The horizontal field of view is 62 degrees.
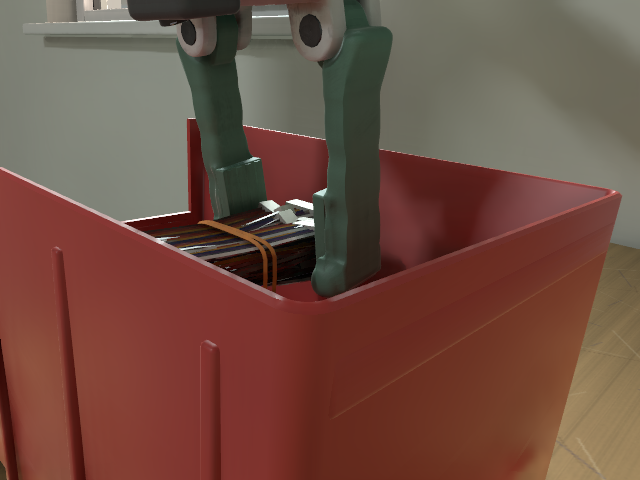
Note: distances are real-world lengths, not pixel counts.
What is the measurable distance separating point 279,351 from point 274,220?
14.8cm

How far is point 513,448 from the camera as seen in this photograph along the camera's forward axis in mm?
158

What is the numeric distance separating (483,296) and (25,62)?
1.962m

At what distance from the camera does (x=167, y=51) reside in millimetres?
1163

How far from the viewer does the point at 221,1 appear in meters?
0.155

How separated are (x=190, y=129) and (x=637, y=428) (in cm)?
28.6

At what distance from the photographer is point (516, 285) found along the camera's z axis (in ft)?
0.397

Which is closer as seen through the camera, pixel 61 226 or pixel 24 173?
pixel 61 226

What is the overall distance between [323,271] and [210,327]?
113 millimetres

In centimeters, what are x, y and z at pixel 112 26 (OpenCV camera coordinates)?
(-46.0, -47.3, 118.7)

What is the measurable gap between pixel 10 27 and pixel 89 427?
2016 mm

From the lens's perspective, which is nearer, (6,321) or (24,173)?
(6,321)

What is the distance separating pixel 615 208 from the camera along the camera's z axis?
16.9cm

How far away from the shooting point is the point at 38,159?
1.775 m

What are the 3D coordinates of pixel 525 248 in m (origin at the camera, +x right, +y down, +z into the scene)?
(0.046, 0.002, 0.120)

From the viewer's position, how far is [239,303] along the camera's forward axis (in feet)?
0.254

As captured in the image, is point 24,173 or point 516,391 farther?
point 24,173

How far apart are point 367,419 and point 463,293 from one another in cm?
3.1

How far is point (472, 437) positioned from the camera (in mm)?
128

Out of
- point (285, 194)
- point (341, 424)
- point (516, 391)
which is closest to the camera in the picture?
point (341, 424)

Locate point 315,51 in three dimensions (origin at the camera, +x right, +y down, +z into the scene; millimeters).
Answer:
(-1, -57, 163)

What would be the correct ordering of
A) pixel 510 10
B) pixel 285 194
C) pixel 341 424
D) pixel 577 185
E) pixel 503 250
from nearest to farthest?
pixel 341 424 → pixel 503 250 → pixel 577 185 → pixel 285 194 → pixel 510 10

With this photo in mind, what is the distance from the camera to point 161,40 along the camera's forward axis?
117.1 centimetres
